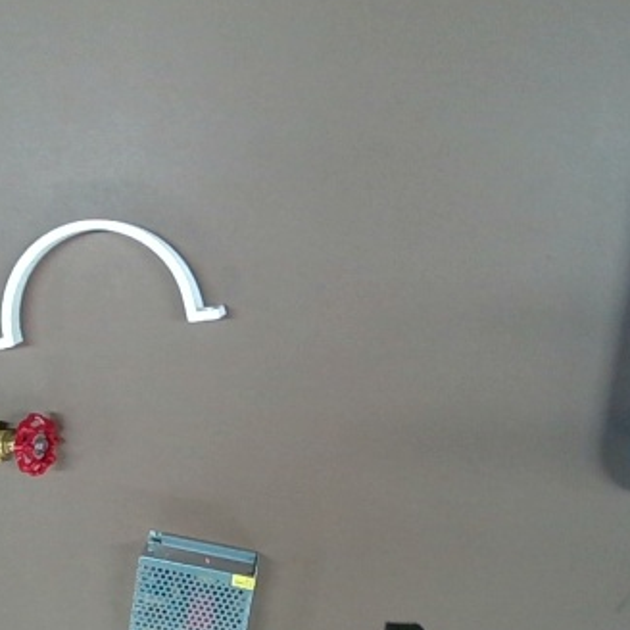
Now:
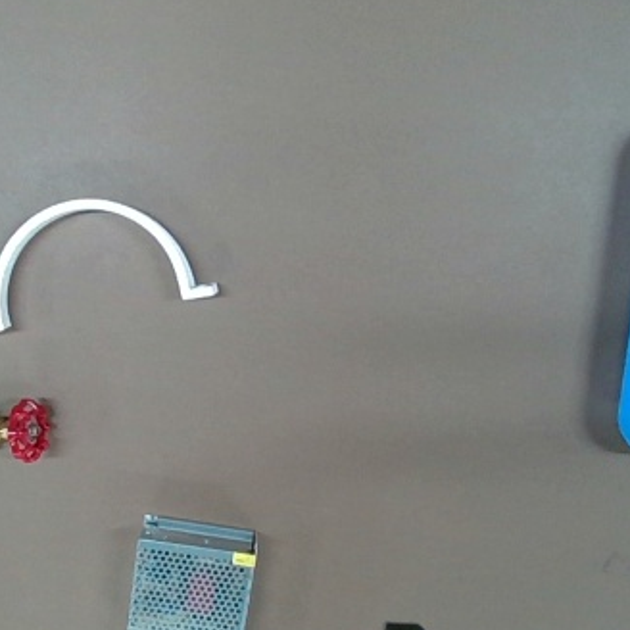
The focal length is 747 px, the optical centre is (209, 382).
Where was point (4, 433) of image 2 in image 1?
[12, 446]
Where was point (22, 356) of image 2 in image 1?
[31, 371]
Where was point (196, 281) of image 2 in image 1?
[204, 303]
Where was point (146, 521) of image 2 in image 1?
[150, 537]
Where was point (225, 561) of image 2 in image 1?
[225, 583]
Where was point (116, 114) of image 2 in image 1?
[128, 134]
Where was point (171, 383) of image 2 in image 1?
[177, 402]
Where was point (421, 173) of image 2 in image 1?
[436, 199]
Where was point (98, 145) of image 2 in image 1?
[110, 164]
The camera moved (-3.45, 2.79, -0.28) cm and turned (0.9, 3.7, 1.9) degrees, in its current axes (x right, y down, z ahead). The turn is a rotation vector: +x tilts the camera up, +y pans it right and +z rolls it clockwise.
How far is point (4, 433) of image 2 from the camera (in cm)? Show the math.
Same point in image 1: (12, 446)
Lens distortion: small
Without the rotation = (12, 446) rotated by (-0.9, -3.7, -1.9) degrees = (-38, 467)
Shift in x = -38 - 4 = -42 px
Pixels from centre = -38 - 209 = -247 px
Depth = (focal length · move right - pixels from centre · move ahead) / shift = (747 · (-3.45) - (-247) · (-0.28)) / (-42) = (-2577.15 - 69.16) / (-42) = -2646.31 / (-42) = 63.0 cm
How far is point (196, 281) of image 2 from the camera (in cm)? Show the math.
Same point in image 1: (204, 303)
Lens distortion: small
Without the rotation = (204, 303) rotated by (-0.9, -3.7, -1.9) degrees = (153, 316)
Shift in x = 153 - 196 = -43 px
Pixels from centre = 153 - 209 = -56 px
Depth = (focal length · move right - pixels from centre · move ahead) / shift = (747 · (-3.45) - (-56) · (-0.28)) / (-43) = (-2577.15 - 15.68) / (-43) = -2592.83 / (-43) = 60.3 cm
